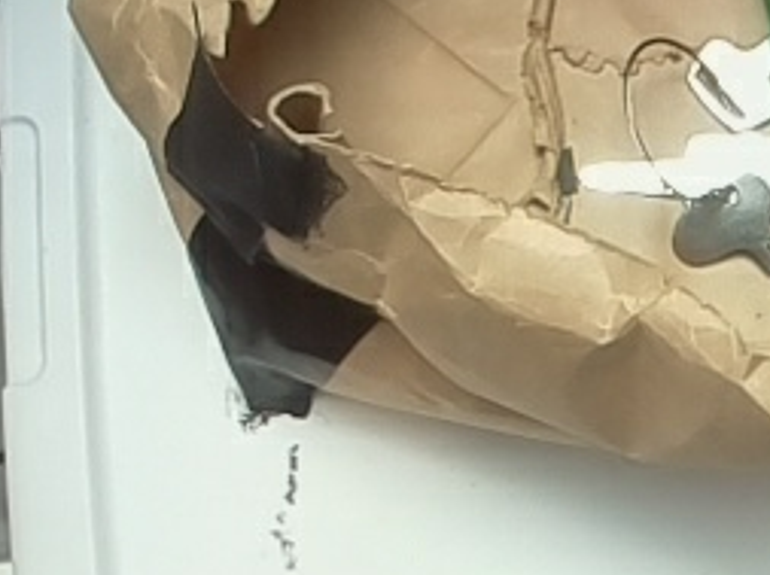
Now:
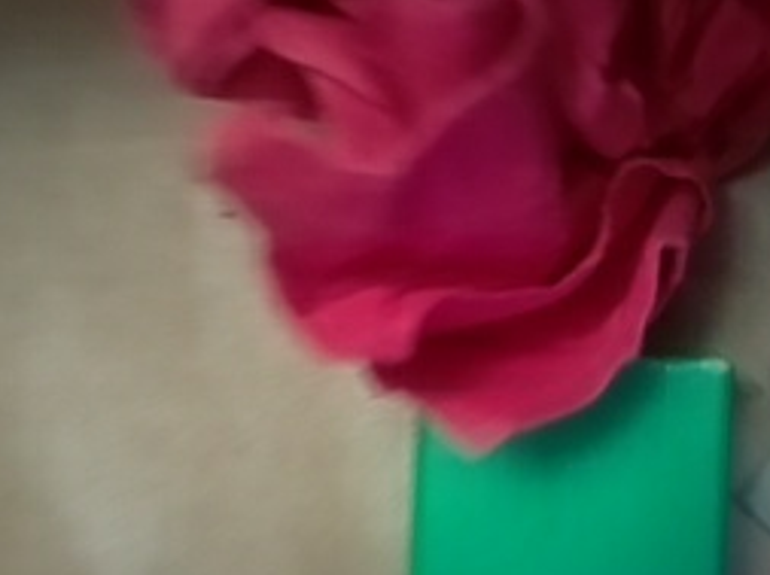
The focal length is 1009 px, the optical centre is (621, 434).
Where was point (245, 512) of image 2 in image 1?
out of view
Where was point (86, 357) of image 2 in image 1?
out of view
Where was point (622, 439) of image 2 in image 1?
out of view
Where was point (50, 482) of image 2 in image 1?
out of view
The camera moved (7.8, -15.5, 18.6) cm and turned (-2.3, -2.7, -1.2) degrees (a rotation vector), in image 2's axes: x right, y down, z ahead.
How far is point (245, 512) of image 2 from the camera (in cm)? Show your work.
Same point in image 1: out of view, so can't triangulate
Depth ≈ 11.1 cm
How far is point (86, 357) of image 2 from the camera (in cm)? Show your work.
Same point in image 1: out of view, so can't triangulate
Depth ≈ 11.3 cm
